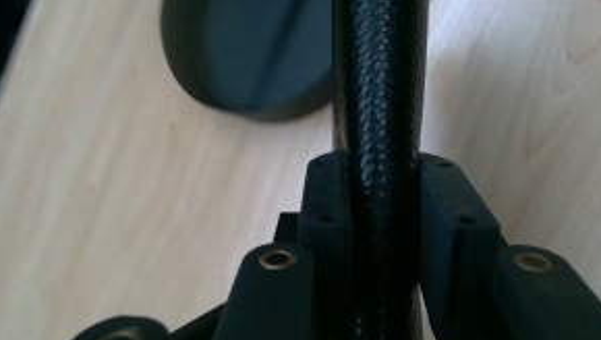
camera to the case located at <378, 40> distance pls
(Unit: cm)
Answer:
9.6 cm
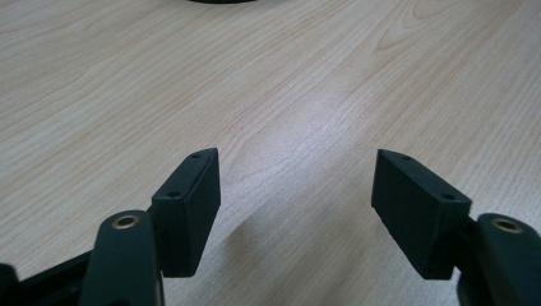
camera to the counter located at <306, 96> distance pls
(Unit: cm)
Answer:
15.6 cm
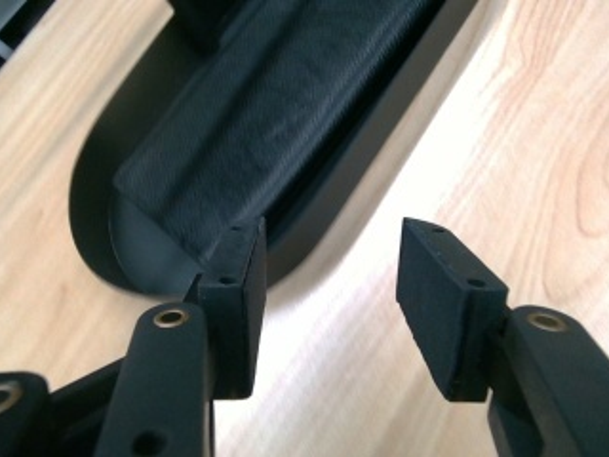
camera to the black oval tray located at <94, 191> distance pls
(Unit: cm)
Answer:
23.2 cm
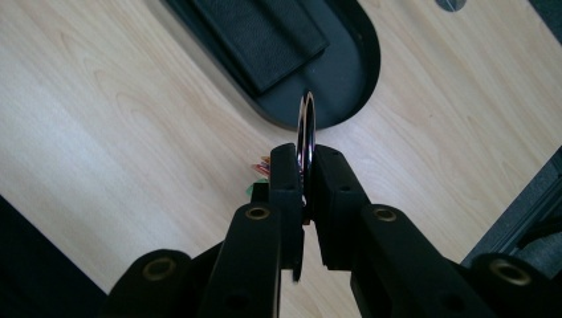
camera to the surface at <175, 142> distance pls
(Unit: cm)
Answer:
29.2 cm
